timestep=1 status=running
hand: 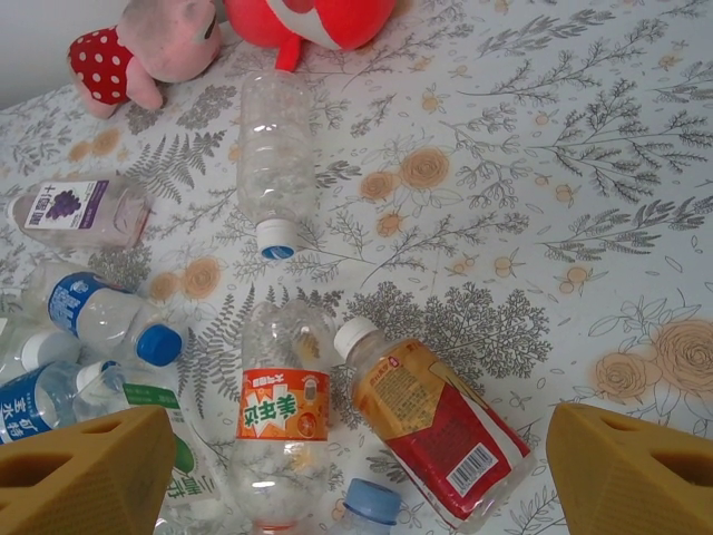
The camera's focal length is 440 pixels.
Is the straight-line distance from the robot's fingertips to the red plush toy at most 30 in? Yes
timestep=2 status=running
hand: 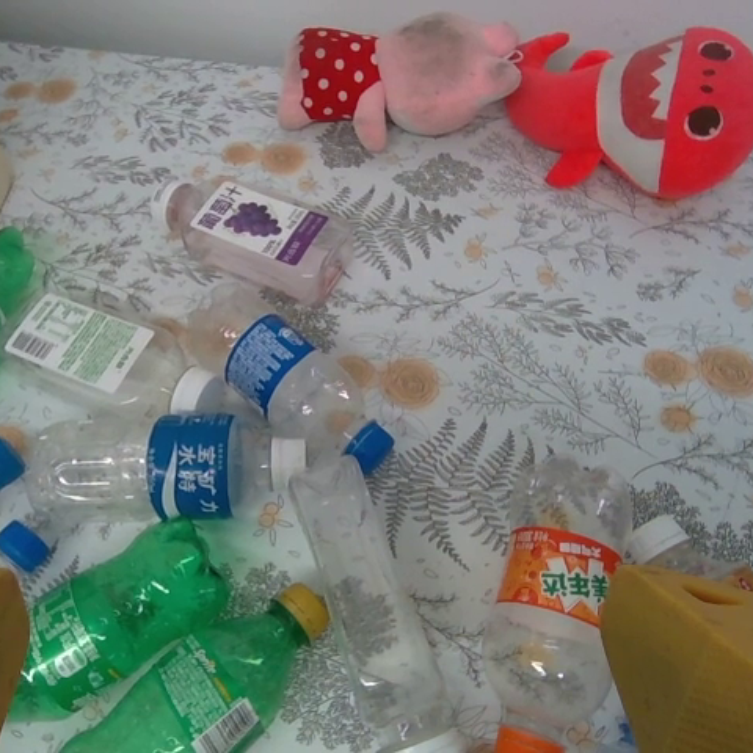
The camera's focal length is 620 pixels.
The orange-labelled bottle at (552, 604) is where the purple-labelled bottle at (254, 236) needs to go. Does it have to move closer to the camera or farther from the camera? Closer
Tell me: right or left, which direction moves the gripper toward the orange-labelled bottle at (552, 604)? Right
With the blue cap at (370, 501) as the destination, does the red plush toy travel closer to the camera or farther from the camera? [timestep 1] Closer
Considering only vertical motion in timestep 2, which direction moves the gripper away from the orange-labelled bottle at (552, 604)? Up
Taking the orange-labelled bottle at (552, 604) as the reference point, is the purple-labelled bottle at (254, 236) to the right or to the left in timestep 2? Left
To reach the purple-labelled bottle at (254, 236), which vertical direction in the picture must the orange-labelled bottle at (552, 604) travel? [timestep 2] Up
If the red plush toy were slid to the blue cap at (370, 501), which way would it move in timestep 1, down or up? Down
